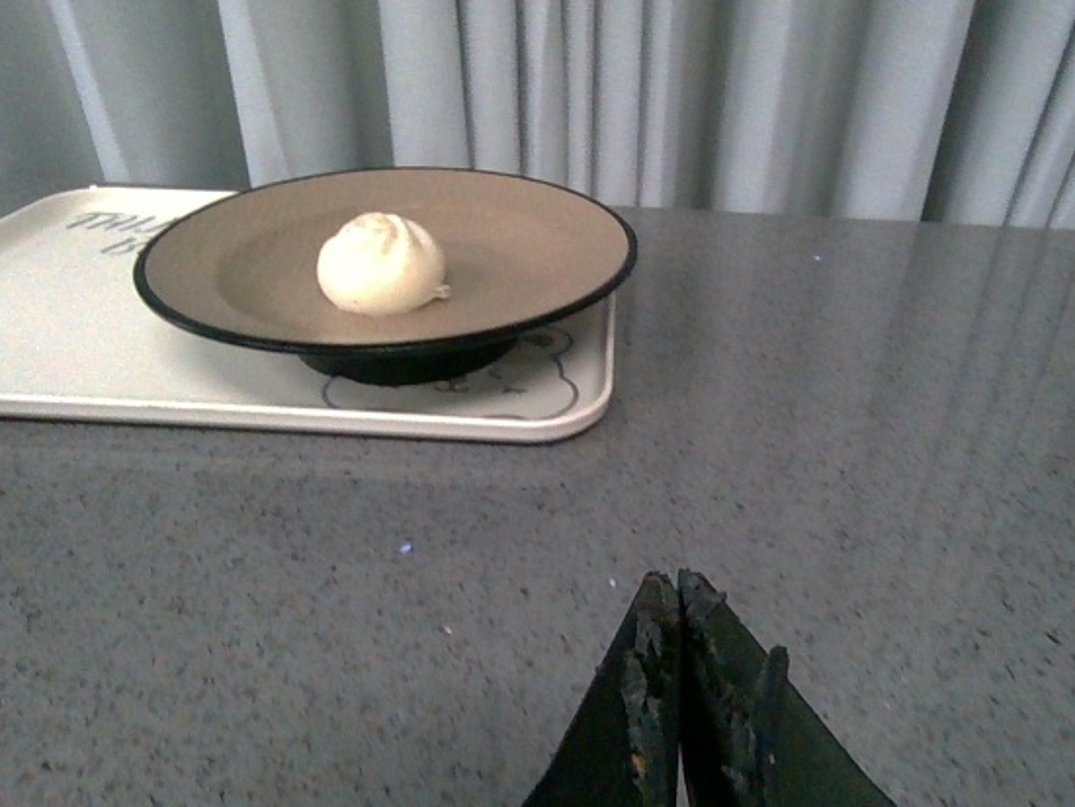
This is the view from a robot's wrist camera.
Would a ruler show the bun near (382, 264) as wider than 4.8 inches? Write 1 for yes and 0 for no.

0

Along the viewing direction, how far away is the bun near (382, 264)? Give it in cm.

The bun near (382, 264) sits about 34.5 centimetres away.

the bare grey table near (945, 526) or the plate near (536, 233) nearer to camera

Looks like the bare grey table.

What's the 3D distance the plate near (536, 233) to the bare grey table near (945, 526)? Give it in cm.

25.3 centimetres

